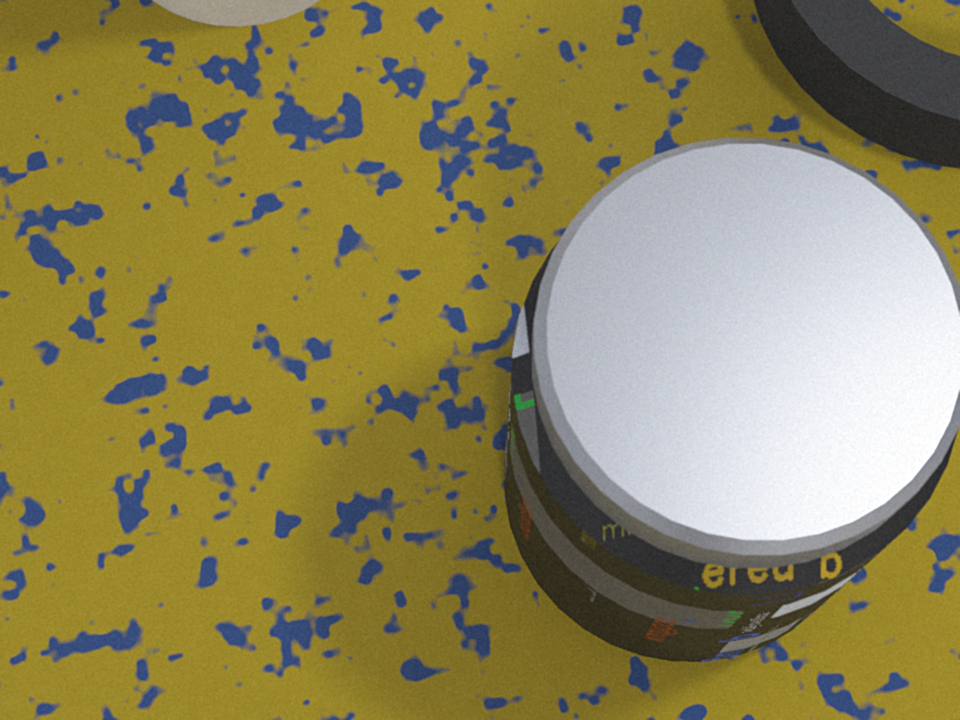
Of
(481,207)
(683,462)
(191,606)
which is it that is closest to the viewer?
(683,462)

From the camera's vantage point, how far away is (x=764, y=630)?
0.346 m

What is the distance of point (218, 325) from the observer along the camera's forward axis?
40.5 cm

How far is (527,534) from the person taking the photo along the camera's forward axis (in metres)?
0.358

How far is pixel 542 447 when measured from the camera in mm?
305

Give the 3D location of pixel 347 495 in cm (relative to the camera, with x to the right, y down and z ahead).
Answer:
(-2.8, 2.9, 39.4)

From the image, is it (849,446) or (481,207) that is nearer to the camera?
(849,446)

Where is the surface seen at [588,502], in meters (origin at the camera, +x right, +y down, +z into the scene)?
(0.018, 0.023, 0.301)

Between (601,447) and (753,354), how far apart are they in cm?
2.9

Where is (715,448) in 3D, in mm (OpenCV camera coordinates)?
(37, 14, 287)

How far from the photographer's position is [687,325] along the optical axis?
0.293 meters

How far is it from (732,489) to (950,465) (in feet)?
0.418

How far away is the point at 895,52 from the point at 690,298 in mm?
131

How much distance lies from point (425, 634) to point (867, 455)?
12.9 cm

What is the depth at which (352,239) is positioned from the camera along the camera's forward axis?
411 millimetres

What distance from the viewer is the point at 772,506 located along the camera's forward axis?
284 mm

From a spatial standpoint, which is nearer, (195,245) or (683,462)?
(683,462)

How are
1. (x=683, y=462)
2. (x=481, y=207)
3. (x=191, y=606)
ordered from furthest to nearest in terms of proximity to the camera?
(x=481, y=207) > (x=191, y=606) > (x=683, y=462)

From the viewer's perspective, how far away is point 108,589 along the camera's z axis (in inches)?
15.26

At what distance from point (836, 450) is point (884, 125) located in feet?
0.468

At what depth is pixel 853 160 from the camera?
417 millimetres
